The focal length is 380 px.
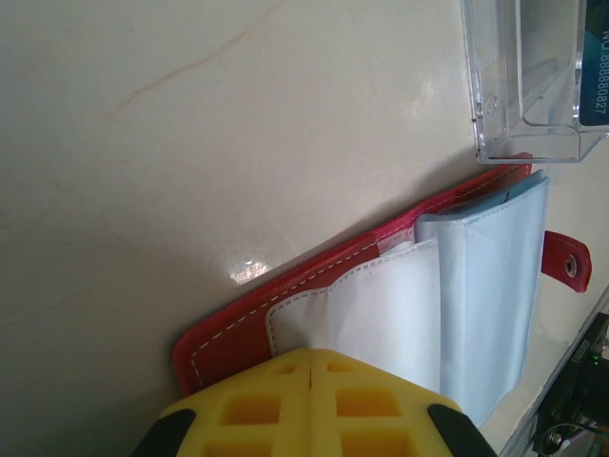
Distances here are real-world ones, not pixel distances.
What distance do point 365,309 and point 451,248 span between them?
32 mm

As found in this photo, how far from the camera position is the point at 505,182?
0.459 ft

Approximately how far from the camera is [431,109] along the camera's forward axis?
0.112 m

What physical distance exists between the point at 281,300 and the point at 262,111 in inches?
1.55

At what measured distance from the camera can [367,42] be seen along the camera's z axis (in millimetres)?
88

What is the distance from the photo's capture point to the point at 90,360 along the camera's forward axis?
0.061 m

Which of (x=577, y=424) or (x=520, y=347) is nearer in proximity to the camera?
(x=520, y=347)

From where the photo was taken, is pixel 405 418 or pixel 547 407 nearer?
pixel 405 418

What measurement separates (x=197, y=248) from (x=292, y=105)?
3.5 centimetres

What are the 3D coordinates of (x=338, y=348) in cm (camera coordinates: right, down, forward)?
(0.8, 3.0, 9.2)

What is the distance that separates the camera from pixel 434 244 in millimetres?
106

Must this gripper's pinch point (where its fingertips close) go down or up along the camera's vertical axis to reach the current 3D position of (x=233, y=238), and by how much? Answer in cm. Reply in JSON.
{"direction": "up", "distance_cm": 3.3}

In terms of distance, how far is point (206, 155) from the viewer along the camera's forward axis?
67 millimetres

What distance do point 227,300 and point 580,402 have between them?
1.397 feet

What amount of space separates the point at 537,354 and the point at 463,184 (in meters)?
0.214

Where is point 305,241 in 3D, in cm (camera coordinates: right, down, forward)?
(0.0, 0.3, 8.8)

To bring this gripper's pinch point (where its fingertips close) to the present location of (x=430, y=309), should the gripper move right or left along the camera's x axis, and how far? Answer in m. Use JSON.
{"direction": "right", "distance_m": 0.036}

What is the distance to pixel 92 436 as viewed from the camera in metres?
0.064

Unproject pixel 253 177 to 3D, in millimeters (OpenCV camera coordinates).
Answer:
(-10, -10, 75)

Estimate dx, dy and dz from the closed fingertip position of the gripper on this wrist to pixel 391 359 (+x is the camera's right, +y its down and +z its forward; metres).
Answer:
(0.023, 0.002, 0.013)

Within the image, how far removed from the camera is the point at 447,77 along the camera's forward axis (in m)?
0.114

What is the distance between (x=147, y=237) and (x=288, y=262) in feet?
0.108

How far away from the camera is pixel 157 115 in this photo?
0.060 metres

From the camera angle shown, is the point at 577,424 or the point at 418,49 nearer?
the point at 418,49

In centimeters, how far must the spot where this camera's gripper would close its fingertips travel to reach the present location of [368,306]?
2.1

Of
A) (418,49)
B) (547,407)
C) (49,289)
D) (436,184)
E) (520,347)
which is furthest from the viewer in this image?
(547,407)

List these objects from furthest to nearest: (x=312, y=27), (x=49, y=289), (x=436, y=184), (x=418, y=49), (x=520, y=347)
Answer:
1. (x=520, y=347)
2. (x=436, y=184)
3. (x=418, y=49)
4. (x=312, y=27)
5. (x=49, y=289)
